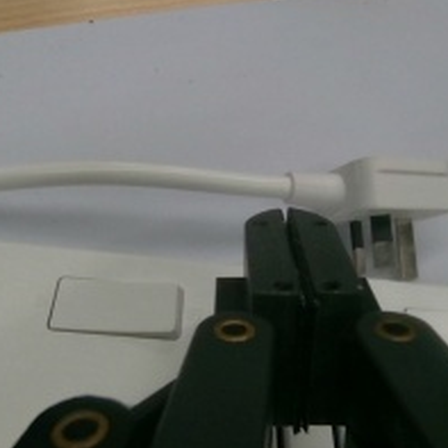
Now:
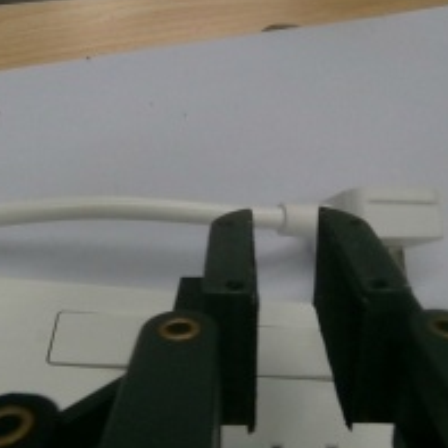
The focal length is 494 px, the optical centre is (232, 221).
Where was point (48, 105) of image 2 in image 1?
[50, 69]
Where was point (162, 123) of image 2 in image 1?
[167, 90]
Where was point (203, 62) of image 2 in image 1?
[210, 28]
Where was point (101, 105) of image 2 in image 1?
[104, 70]
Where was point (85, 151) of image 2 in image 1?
[87, 116]
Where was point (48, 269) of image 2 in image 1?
[50, 235]
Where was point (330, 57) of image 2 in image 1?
[341, 26]
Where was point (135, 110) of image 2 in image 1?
[139, 75]
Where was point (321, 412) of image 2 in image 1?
hidden
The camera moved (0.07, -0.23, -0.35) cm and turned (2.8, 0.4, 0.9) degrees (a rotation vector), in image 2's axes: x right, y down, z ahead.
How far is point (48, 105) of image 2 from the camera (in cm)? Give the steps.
Same point in image 1: (50, 69)
Lens distortion: small
Corrected for the turn = (50, 69) rotated by (-2.8, -0.4, -0.9) degrees = (46, 98)
Disparity in y = 98 − 105 = -7 px, too small to triangulate
Depth ≈ 20.7 cm
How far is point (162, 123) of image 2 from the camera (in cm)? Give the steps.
Same point in image 1: (167, 90)
Lens distortion: small
Corrected for the turn = (167, 90) rotated by (-2.8, -0.4, -0.9) degrees = (162, 116)
Disparity in y = 116 − 123 = -7 px, too small to triangulate
Depth ≈ 21.3 cm
